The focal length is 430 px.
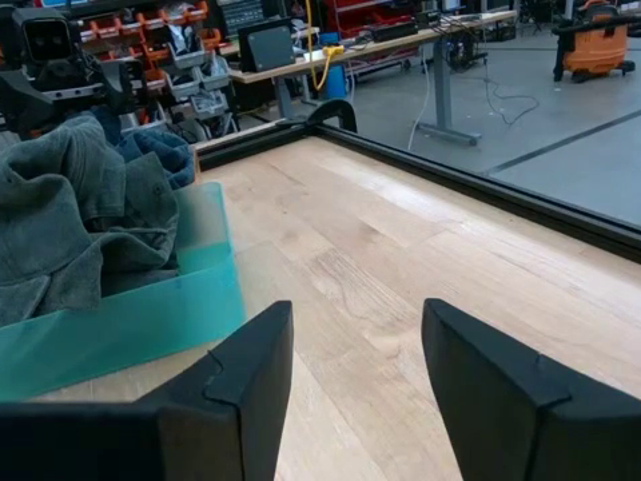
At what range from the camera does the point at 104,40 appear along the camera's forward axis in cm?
202.5

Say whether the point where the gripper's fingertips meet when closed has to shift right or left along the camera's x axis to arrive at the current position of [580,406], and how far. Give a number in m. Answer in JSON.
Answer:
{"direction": "right", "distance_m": 0.026}

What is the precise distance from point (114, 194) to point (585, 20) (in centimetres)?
499.3

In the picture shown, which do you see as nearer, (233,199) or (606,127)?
(233,199)

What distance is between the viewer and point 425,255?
39.0 centimetres

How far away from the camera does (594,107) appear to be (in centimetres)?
329.0

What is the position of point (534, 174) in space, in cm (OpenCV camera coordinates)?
(124.7, -38.4, 250.3)

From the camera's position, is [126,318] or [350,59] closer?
[126,318]

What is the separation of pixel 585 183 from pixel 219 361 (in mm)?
2666

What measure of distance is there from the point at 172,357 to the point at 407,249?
226 mm

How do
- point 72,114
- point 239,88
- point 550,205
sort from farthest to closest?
1. point 239,88
2. point 72,114
3. point 550,205

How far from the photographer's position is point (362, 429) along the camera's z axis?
0.814 feet

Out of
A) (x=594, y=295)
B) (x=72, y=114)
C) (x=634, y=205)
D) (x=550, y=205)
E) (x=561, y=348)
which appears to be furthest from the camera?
(x=634, y=205)

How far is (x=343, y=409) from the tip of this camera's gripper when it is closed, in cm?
17.5

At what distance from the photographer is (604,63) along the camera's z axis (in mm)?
3976

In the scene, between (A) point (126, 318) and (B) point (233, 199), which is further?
(B) point (233, 199)

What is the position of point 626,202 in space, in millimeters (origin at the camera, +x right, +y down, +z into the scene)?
(1463, -181, 2050)

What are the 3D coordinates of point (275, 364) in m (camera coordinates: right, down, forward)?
(-0.008, 0.023, 0.080)

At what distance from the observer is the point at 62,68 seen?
0.462 m

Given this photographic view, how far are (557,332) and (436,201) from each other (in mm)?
221

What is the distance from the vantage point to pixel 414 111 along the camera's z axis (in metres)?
4.087

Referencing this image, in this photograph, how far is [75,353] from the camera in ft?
1.013

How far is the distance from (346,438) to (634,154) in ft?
9.652

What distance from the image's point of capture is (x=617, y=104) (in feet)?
10.685

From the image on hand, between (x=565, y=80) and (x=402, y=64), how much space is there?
1958 mm

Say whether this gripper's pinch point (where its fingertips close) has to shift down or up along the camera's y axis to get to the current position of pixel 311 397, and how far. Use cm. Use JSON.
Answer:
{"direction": "down", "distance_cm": 8.2}

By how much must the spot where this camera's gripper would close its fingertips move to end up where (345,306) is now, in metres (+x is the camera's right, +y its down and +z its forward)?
(0.011, 0.035, 0.239)
